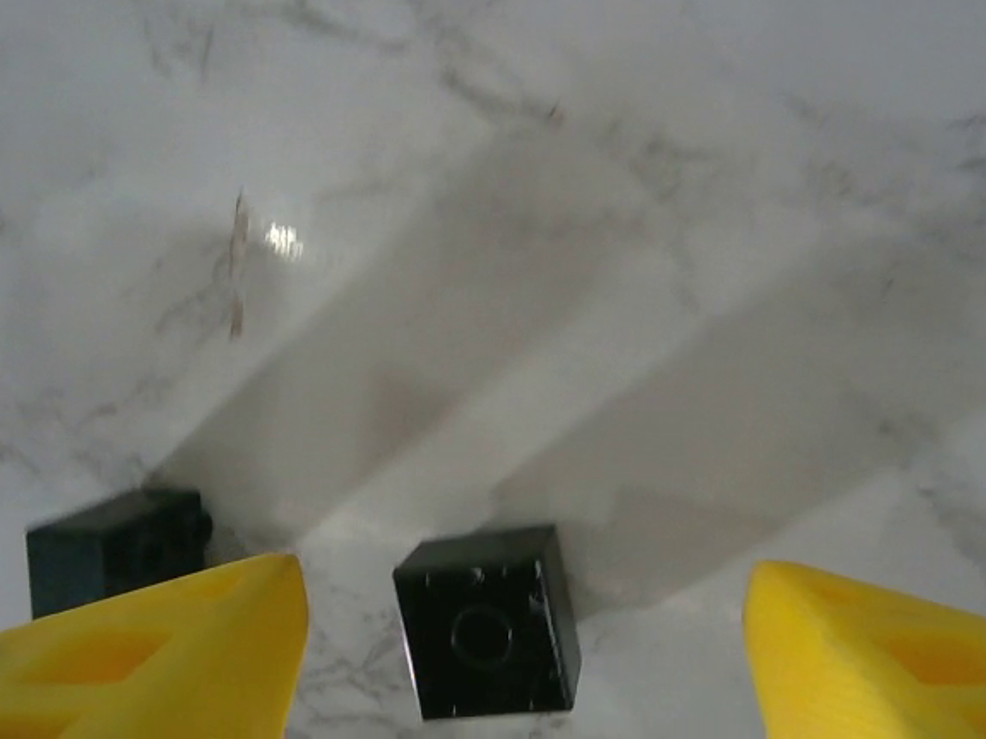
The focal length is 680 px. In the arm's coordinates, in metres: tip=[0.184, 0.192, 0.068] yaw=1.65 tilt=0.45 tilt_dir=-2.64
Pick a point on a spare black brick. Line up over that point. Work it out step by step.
Spare black brick: at (117, 546)
Going straight down, the gripper lands at: (577, 489)
Offset right in the picture ≈ -0.093 m
Offset up in the picture ≈ -0.011 m
Picture right, in the arm's axes = (cos(yaw), sin(yaw)) = (cos(1.65), sin(1.65)) = (-0.079, 0.997)
Picture up, in the arm's axes = (-sin(yaw), cos(yaw)) = (-0.997, -0.079)
Move = offset right * picture right + offset up * picture up = -0.093 * (-0.079, 0.997) + (-0.011) * (-0.997, -0.079) = (0.018, -0.092) m
Goal = tip + move = (0.184, 0.192) + (0.018, -0.092) = (0.202, 0.100) m
Distance to move = sqrt(0.018^2 + (-0.092)^2) = 0.094 m
Lined up to begin with (within 0.02 m)? 0.094 >= 0.02, so no
